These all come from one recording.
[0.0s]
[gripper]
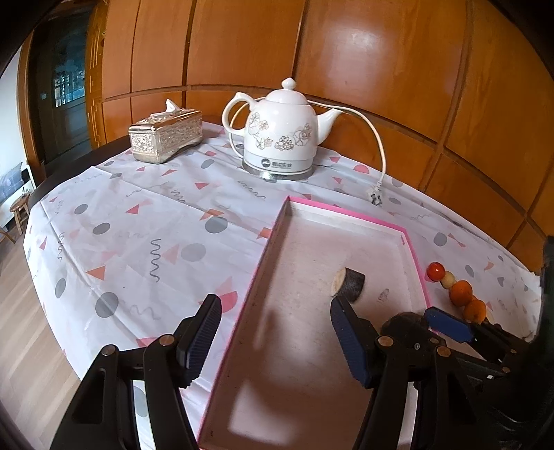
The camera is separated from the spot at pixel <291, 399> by 13.1 centimeters.
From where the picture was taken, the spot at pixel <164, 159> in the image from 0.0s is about 41.7 centimeters away.
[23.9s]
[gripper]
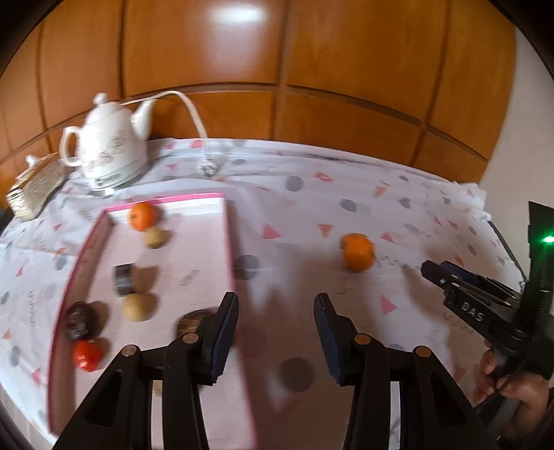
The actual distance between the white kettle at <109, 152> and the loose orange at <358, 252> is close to 42.2 centimeters.
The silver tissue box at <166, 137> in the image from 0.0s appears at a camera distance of 39.3 centimeters.
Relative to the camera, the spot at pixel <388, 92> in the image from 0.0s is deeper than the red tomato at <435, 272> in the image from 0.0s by 9.2 centimeters.
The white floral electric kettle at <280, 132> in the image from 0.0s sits 33.4 centimeters from the camera.
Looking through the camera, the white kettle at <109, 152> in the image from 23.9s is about 26.5 centimeters away.
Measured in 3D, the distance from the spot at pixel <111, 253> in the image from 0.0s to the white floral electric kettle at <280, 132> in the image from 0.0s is 32.3 centimeters.
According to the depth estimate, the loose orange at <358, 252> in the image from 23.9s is 22.5 centimeters from the camera.
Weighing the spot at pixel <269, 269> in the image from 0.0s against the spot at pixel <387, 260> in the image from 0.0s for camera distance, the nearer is the spot at pixel <269, 269> in the image from 0.0s.
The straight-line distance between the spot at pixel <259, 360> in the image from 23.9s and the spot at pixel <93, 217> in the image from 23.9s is 33.3 centimeters.
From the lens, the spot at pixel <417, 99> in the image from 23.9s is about 34.5 centimeters away.
